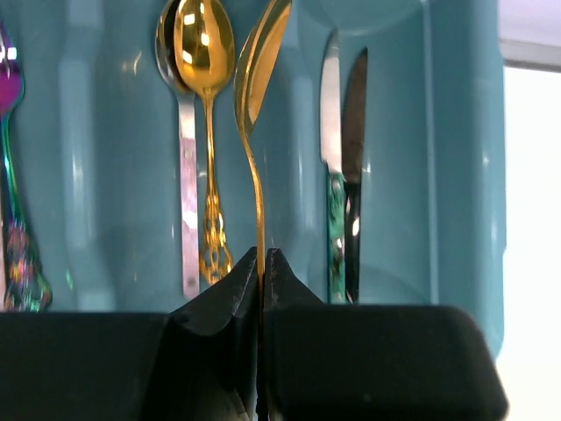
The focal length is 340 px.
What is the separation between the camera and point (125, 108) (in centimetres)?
22.6

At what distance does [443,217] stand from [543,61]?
0.257m

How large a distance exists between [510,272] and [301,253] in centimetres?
26.7

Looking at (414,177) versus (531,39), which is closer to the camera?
(414,177)

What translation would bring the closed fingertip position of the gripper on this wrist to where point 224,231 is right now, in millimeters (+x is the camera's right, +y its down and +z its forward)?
(-33, -6, 102)

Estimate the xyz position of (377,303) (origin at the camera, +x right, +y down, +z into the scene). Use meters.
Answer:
(0.087, 0.075, 0.296)

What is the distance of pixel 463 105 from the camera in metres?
0.233

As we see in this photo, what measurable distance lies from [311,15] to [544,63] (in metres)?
0.284

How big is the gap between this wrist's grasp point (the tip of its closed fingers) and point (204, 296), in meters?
0.061

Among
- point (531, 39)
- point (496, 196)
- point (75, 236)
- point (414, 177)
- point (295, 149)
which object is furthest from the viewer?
point (531, 39)

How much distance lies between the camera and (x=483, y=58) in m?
0.223

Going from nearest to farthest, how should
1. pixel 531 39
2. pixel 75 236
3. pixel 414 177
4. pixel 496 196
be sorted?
pixel 75 236
pixel 496 196
pixel 414 177
pixel 531 39

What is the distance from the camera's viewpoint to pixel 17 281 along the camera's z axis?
0.214 meters

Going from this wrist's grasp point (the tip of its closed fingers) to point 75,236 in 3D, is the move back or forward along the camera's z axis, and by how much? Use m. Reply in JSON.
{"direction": "forward", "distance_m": 0.019}

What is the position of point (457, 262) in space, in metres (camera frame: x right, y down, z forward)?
(0.127, 0.033, 0.241)

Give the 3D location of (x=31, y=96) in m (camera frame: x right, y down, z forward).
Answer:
(-0.156, -0.076, 0.214)

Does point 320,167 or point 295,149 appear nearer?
point 295,149

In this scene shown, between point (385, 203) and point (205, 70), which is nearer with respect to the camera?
point (205, 70)

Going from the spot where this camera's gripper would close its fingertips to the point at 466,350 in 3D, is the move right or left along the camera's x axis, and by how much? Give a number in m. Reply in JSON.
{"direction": "right", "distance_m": 0.023}

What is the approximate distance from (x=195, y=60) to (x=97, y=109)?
0.080 meters

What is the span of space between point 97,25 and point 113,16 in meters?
0.026

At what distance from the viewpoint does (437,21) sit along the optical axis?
0.808 feet

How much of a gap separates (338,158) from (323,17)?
0.106 meters

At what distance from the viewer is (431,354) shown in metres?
0.031

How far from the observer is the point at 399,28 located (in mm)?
267

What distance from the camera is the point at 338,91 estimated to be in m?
0.277

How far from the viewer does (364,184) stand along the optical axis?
28.6 cm
